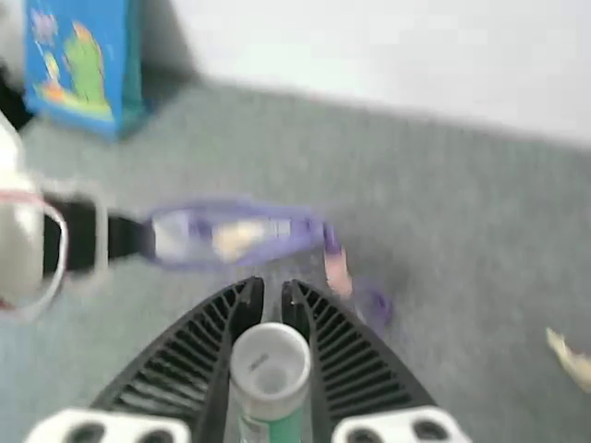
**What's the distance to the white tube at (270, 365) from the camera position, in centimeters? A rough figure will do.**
Approx. 11 cm.

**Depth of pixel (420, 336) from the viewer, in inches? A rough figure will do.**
Approx. 15 in.

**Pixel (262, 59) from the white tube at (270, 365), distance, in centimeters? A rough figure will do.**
Approx. 55 cm.

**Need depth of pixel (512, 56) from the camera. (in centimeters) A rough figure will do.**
Approx. 44 cm.

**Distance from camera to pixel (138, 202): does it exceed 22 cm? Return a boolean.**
True

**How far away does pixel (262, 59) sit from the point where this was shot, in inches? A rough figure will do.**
Approx. 23 in.

